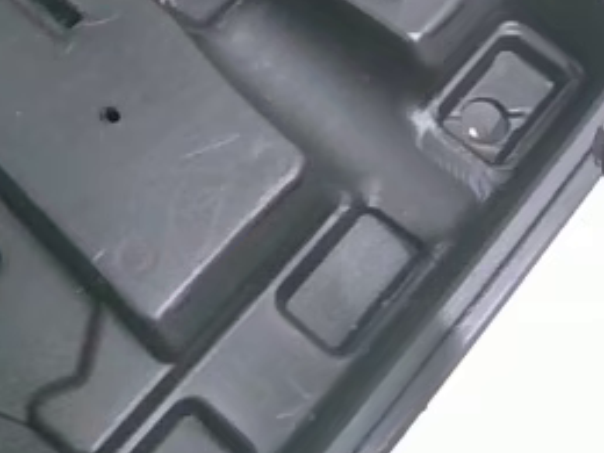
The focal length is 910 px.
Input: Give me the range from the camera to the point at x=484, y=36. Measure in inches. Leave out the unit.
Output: 6.4
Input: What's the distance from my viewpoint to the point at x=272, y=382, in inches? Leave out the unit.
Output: 5.5
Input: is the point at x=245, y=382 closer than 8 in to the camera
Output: Yep.
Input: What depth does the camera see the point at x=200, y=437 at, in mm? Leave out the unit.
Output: 136
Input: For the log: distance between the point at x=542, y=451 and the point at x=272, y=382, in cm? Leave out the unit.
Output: 5.1
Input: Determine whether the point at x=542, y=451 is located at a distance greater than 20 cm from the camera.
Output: Nope.
